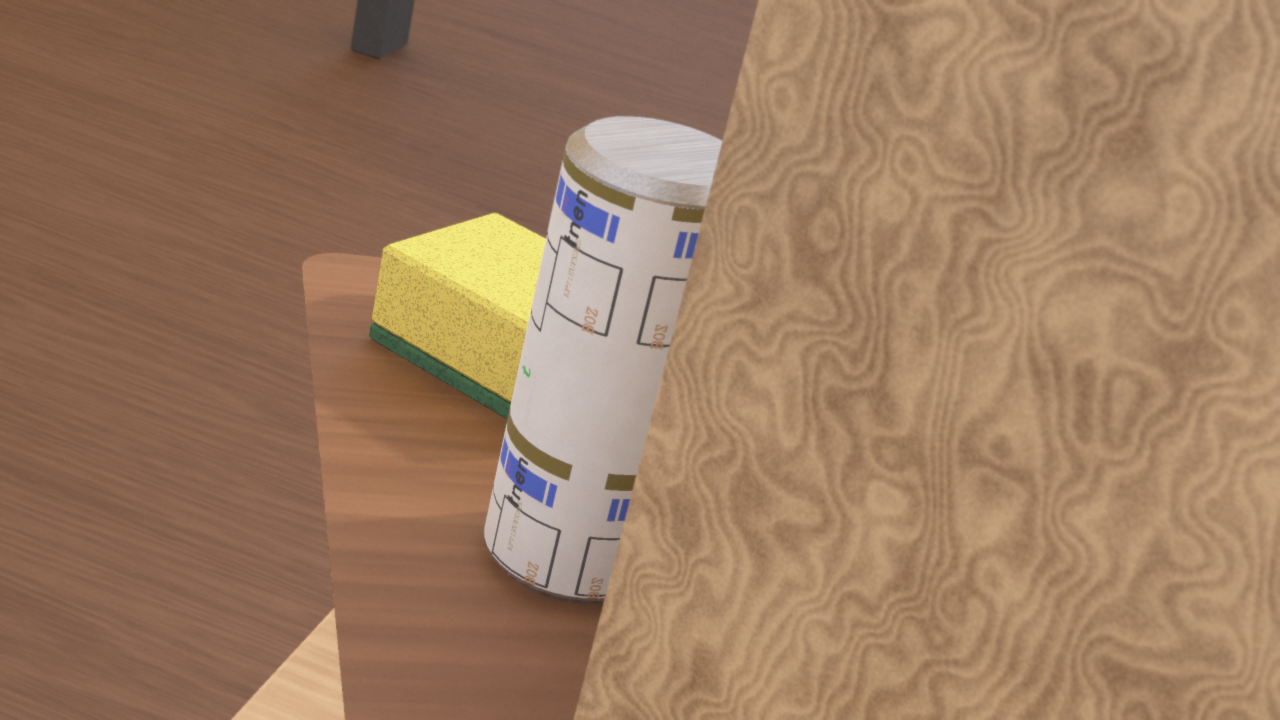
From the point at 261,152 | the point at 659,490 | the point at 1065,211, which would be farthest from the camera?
the point at 261,152

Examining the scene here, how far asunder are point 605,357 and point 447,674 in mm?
95

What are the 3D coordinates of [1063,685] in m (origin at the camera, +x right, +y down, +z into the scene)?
(0.069, 0.053, 0.282)

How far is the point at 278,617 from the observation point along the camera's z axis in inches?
64.63

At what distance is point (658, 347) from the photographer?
460 mm

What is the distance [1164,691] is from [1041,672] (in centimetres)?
2.3

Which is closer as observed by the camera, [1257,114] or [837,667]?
[1257,114]

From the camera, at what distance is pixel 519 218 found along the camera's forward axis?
2.597m

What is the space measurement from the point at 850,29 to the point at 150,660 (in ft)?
4.537

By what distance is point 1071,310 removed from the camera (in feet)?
0.881

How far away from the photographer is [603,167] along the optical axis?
1.458ft

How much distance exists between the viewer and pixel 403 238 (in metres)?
2.445

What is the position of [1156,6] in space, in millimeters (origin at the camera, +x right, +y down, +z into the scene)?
(75, -51, 250)

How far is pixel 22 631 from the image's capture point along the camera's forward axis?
1545mm

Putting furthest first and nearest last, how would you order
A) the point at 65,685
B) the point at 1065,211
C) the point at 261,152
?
the point at 261,152, the point at 65,685, the point at 1065,211

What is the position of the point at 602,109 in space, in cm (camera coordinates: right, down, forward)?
(-6.8, -45.1, 310.8)

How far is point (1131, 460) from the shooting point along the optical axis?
0.870 feet

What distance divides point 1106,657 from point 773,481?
0.073m

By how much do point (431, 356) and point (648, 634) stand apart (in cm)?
26.2

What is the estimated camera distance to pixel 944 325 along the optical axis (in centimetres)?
28.7

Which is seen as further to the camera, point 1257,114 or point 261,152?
point 261,152

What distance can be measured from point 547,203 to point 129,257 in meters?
0.695

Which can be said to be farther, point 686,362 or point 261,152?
point 261,152
